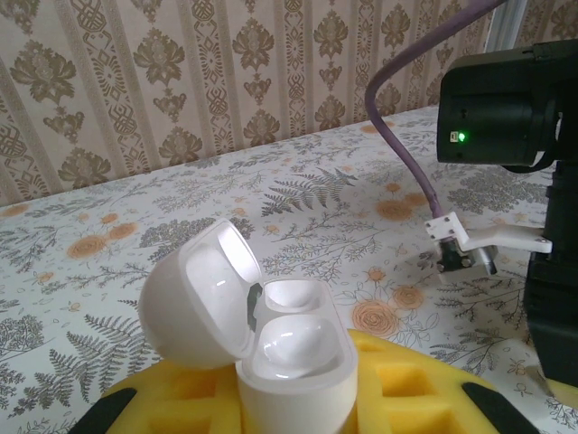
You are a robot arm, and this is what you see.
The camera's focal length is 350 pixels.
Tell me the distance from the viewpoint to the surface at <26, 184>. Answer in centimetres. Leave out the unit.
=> 48.6
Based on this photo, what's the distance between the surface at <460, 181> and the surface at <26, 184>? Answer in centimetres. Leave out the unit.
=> 60.7
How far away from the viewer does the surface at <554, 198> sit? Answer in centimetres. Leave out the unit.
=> 21.9
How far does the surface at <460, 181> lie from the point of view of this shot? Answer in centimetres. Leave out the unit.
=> 49.1
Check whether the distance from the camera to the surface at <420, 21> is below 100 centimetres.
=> Yep.
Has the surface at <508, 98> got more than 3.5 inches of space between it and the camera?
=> Yep.
